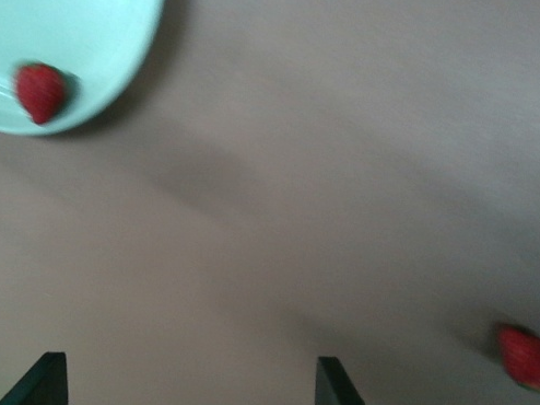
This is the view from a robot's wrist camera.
<question>For the next grasp on the bumpy red strawberry at 532,359, shift left or shift right? Tell me briefly.</question>
<answer>Right.</answer>
<question>To reach the smooth round mint plate at 78,12, how far do I go left or right, up or down, forward or back? Reply in plain English.</question>
<answer>0.075 m to the left, 0.178 m up and 0.106 m forward, relative to the hand.</answer>
<question>Estimate depth: the bumpy red strawberry at 532,359. Answer in a sentence.</question>
<answer>I'd estimate 0.247 m.</answer>
